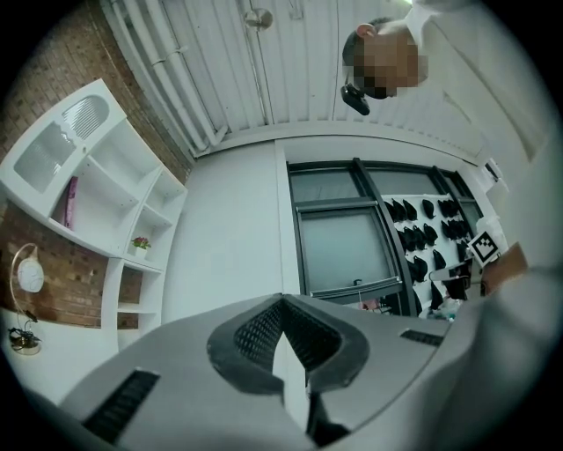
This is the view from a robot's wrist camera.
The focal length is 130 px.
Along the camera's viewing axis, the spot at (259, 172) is 46.2in out.
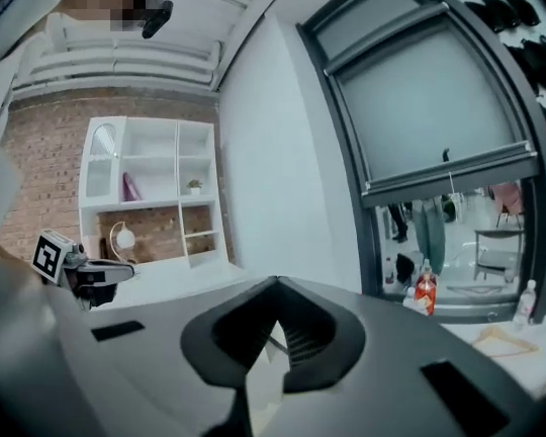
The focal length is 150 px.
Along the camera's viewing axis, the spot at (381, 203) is 25.5in out.
